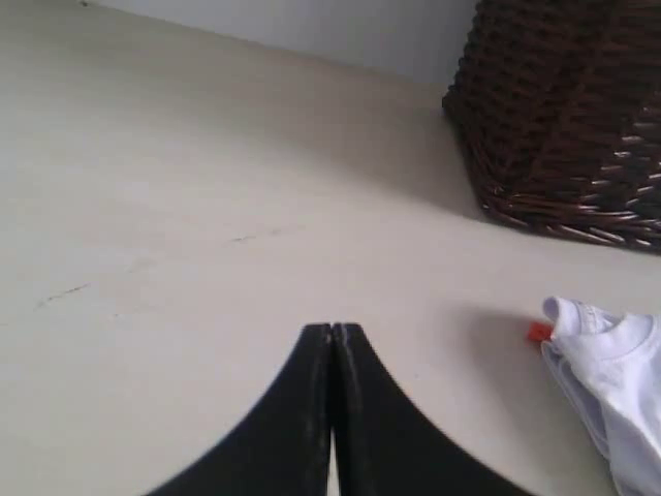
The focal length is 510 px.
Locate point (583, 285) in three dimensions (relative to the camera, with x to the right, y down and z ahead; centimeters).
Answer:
(20.2, 4.8, 40.8)

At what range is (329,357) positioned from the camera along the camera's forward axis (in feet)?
0.319

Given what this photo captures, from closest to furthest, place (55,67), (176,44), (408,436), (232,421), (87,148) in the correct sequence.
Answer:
(408,436)
(232,421)
(87,148)
(55,67)
(176,44)

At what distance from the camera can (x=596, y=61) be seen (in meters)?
0.346

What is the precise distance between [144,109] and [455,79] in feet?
1.069

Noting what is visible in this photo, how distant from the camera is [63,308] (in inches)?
11.48

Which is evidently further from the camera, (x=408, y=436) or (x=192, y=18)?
(x=192, y=18)

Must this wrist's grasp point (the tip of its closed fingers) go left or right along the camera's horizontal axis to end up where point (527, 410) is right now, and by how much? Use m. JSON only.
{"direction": "right", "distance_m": 0.117}

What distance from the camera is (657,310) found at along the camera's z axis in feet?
1.328

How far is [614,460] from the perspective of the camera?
274mm

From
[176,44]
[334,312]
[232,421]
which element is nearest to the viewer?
[232,421]

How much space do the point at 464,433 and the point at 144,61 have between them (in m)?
0.455

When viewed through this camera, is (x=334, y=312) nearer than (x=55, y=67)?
Yes

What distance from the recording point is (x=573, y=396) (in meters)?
0.315

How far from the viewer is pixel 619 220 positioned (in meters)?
0.439

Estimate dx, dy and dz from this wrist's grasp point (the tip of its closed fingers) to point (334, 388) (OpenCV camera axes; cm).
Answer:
(-0.1, -0.1, -2.4)

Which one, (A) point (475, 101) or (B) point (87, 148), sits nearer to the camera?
(B) point (87, 148)

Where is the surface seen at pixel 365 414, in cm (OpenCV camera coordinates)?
(0.6, 2.9, 7.8)

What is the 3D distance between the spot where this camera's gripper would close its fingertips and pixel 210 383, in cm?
17.8

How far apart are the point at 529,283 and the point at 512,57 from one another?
7.42 inches

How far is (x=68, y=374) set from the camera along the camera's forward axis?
10.33 inches

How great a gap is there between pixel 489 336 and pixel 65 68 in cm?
43.9

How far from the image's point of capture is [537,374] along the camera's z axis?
0.329m

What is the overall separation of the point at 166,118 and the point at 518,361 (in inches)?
13.80

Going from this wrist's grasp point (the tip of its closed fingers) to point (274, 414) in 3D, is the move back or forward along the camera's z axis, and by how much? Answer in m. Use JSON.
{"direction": "back", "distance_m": 0.042}

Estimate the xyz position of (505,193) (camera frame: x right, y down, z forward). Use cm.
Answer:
(14.9, -2.6, 42.9)

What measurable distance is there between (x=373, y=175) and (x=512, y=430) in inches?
9.62
